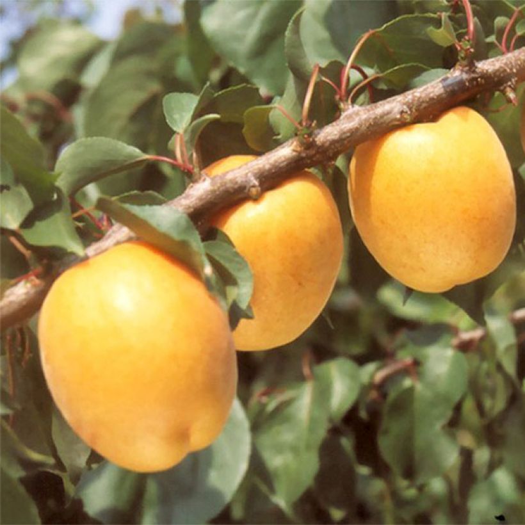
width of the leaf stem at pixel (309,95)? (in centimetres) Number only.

0.2

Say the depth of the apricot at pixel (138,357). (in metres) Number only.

0.322

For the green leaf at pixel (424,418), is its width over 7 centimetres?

no

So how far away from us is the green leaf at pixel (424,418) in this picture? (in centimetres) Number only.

51.9

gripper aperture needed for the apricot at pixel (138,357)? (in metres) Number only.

0.046

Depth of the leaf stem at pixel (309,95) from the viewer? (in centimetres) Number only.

37.5

